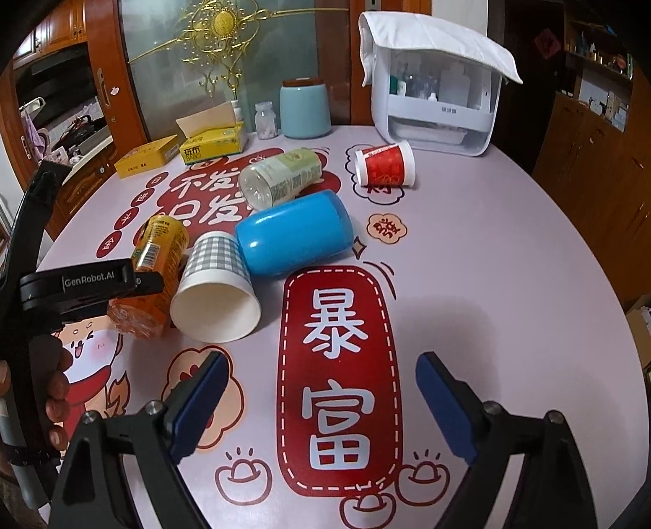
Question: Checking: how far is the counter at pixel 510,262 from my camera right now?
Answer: 26.2 cm.

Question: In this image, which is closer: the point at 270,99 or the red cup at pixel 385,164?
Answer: The red cup at pixel 385,164.

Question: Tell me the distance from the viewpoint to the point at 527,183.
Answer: 41.4 cm.

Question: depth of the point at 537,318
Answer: 20.7 cm.

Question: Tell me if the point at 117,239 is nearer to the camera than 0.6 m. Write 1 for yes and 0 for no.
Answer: 1

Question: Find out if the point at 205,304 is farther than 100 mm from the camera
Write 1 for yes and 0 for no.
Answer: 1

